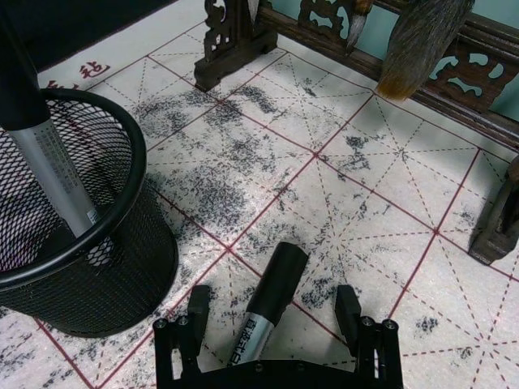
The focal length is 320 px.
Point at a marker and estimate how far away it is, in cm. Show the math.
Pixel: (276, 288)
Edge pixels: (250, 300), (281, 314)
Span in pixels = √((281 − 250)² + (314 − 300)²) = 34 px
Real span ≈ 1.8 cm
Depth = focal length × real span ÷ span in pixels = 320 × 1.8 ÷ 34 = 16.9 cm
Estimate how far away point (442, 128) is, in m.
0.27
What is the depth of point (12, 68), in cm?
11.7
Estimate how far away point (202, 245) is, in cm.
20.3
